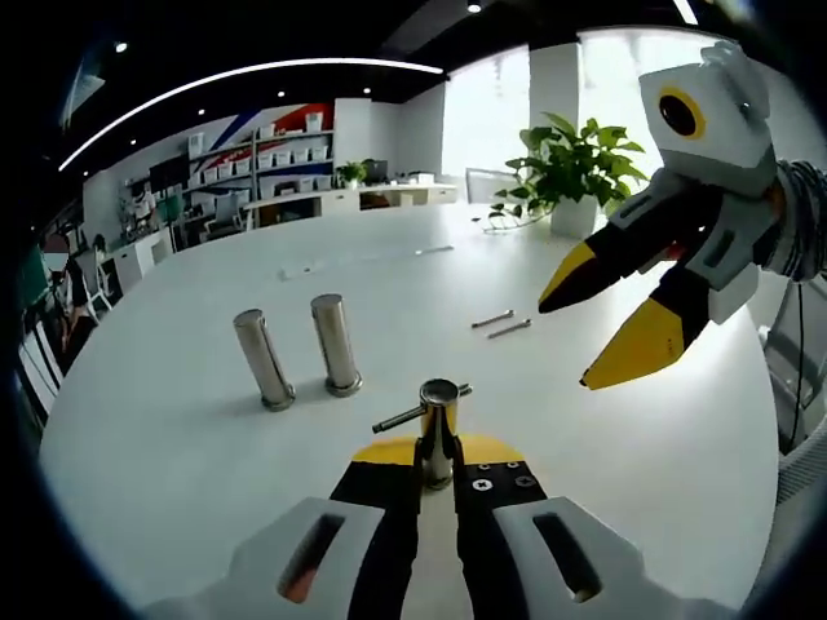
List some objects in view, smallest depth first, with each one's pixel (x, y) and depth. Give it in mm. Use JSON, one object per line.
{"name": "green potted plant", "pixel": [564, 165], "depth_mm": 568}
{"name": "grey office chair", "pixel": [482, 185], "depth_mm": 1499}
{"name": "white cabinet", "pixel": [335, 202], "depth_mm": 2493}
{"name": "green potted plant", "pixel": [350, 173], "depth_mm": 2828}
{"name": "white cabinet", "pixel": [434, 195], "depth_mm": 3138}
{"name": "white storage bin", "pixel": [242, 165], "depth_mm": 3479}
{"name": "white storage bin", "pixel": [283, 156], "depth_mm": 3765}
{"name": "white storage bin", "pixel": [313, 120], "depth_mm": 3776}
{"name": "white storage bin", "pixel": [319, 153], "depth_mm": 4099}
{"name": "white storage bin", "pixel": [322, 182], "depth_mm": 4286}

